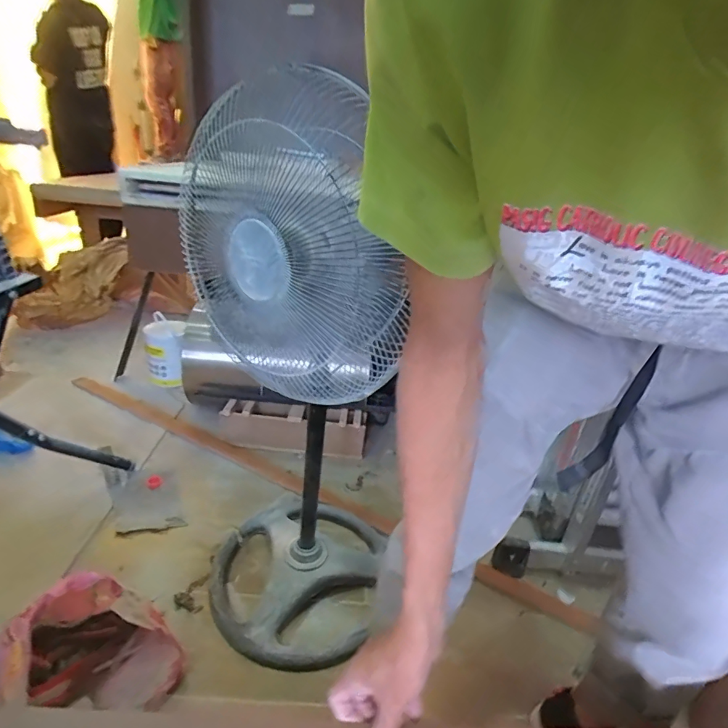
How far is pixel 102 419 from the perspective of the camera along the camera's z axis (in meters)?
1.376

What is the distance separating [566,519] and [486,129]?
109.3 cm

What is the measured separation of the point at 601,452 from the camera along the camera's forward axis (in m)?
0.474

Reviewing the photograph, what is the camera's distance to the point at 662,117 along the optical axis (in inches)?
6.73

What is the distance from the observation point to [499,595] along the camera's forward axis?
1.035 m

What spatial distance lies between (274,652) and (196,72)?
141.9 cm

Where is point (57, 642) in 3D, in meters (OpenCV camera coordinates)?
(-0.537, 0.488, 0.784)

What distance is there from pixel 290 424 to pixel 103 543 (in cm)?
55.5

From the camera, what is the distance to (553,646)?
0.941 metres

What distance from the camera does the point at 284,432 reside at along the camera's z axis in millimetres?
1366

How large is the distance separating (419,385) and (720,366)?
0.301 metres

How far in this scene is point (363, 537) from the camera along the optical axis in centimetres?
114.5

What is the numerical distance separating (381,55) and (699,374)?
1.387 ft

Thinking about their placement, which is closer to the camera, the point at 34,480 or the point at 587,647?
the point at 587,647

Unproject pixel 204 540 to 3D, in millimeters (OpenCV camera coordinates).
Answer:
(-386, 426, 1082)

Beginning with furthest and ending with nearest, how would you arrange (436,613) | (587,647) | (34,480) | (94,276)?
(94,276) → (34,480) → (587,647) → (436,613)

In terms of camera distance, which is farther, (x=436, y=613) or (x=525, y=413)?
(x=525, y=413)

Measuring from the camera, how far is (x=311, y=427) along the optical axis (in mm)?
855

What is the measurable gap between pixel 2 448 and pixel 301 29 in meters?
1.403

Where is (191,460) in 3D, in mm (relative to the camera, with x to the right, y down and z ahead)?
(-510, 285, 1322)

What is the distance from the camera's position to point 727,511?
1.422 feet

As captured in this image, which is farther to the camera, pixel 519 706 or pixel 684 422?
pixel 519 706

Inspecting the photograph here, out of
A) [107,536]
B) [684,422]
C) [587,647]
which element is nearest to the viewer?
[684,422]
